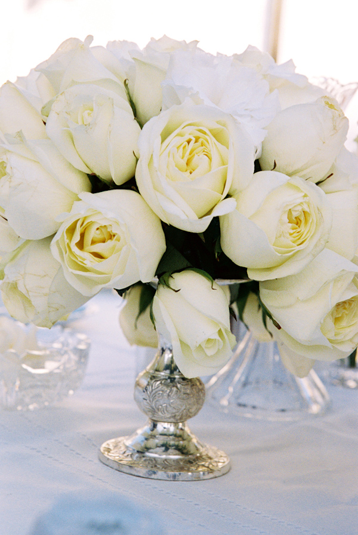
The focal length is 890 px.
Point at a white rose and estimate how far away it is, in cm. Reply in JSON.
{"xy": [193, 165], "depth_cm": 55.0}
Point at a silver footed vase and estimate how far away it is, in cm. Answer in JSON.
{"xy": [166, 428], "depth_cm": 63.7}
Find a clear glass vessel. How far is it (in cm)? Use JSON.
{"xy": [264, 385], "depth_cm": 82.3}
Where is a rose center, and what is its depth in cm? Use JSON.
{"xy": [294, 226], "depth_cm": 55.5}
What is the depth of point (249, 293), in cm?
65.1
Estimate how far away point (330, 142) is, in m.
0.577
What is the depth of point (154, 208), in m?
0.547
